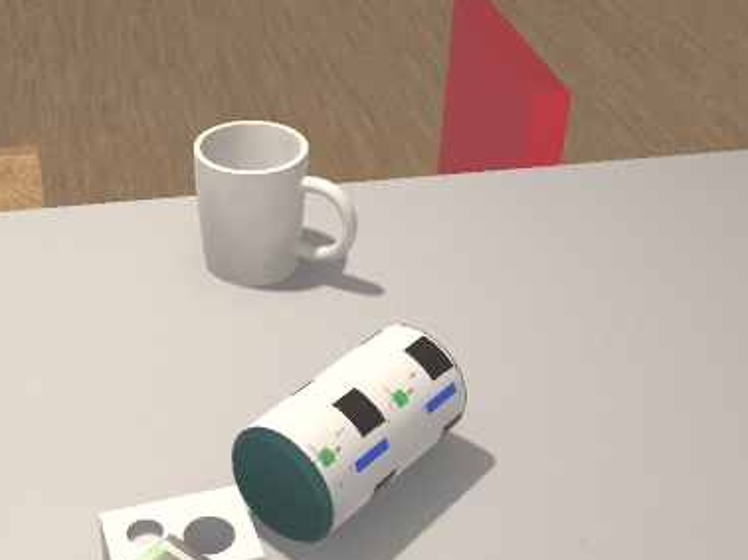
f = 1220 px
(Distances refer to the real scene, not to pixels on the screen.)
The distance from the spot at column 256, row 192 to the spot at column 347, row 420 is 211 millimetres.
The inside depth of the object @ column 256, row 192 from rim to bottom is 81 millimetres.
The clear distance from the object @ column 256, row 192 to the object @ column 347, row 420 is 109 millimetres.
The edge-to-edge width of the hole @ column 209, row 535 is 24 millimetres.
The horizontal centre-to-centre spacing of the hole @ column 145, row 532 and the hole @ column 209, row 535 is 29 millimetres.
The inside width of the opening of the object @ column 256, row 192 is 65 millimetres.
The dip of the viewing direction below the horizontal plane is 34 deg.
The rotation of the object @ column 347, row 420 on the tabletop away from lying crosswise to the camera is 53 deg.
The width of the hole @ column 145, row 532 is 17 millimetres.
